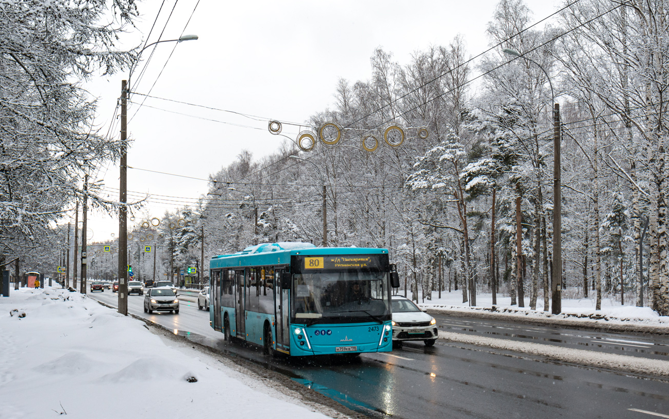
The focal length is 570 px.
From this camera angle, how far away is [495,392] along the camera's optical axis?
9.54m

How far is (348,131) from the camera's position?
4265 centimetres

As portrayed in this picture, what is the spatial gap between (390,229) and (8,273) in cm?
3162

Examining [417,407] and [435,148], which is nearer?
[417,407]

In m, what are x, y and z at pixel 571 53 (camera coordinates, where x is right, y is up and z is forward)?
(10.76, 7.06, 26.26)

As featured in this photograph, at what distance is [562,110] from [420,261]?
1765 cm

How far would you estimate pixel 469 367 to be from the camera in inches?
486

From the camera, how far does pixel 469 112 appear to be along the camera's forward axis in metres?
35.4

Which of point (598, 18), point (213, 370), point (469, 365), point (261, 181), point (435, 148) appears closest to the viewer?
point (213, 370)

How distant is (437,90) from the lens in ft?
119

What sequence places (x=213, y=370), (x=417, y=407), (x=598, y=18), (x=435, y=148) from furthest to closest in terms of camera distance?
(x=435, y=148) > (x=598, y=18) > (x=213, y=370) > (x=417, y=407)

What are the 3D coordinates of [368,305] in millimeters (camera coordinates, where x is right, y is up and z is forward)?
(777, -2222, 13207)

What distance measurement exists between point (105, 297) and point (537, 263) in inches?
1610

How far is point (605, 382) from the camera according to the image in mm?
10208

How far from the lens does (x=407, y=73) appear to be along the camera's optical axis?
38.1 m

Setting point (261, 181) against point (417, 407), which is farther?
point (261, 181)

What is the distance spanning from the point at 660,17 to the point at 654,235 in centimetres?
883

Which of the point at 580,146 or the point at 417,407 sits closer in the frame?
the point at 417,407

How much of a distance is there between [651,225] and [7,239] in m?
31.7

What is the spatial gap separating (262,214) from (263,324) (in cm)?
5263

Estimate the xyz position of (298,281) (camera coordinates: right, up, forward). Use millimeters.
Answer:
(-833, -1653, 13081)

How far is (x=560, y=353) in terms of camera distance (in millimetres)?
14205

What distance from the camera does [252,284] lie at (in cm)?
1575
